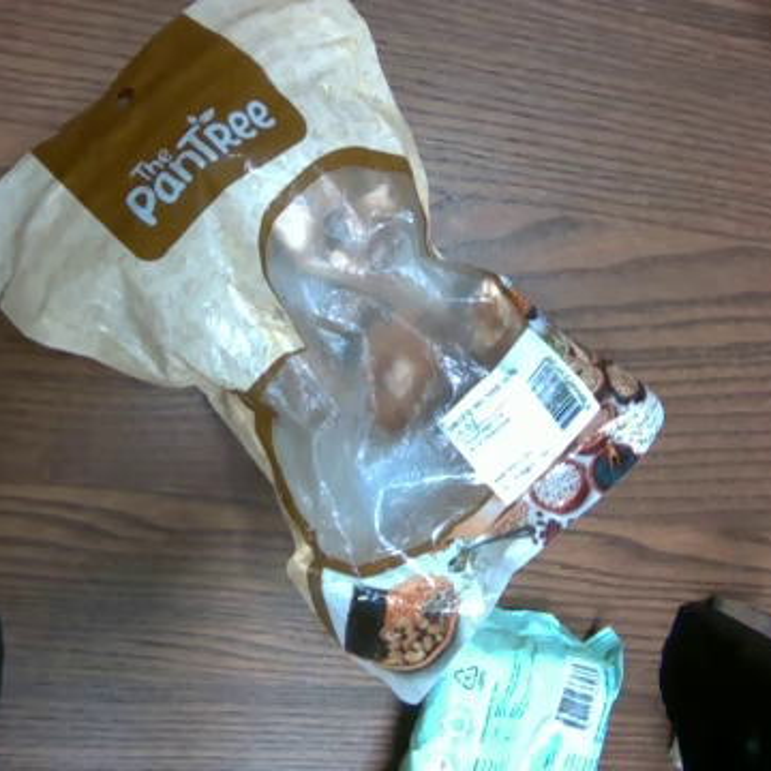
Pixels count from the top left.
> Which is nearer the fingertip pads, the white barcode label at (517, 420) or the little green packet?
the white barcode label
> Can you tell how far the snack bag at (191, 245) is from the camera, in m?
0.199m
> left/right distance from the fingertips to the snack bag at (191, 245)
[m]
left 0.038m
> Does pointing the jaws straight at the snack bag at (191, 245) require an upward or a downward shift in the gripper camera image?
up
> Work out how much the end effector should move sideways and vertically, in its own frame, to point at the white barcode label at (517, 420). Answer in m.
right 0.065m and down 0.040m
